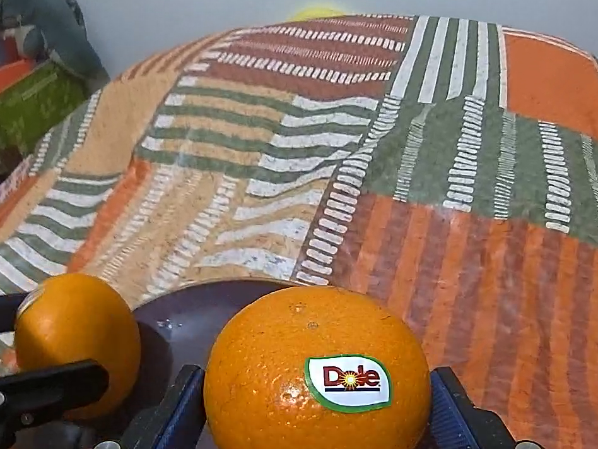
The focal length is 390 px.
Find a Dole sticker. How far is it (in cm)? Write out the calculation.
Pixel: (341, 382)
Endpoints: (306, 384), (390, 384)
Apparent size = 390 − 306 = 84 px
Actual size ≈ 2.0 cm
Depth = focal length × actual size ÷ apparent size = 390 × 2.0 ÷ 84 = 9.3 cm
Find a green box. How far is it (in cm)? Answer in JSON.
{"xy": [4, 128], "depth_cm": 94.2}
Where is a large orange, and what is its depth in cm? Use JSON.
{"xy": [302, 367], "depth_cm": 8.9}
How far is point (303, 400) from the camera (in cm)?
8.6
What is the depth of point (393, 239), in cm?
22.3
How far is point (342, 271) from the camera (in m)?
0.221
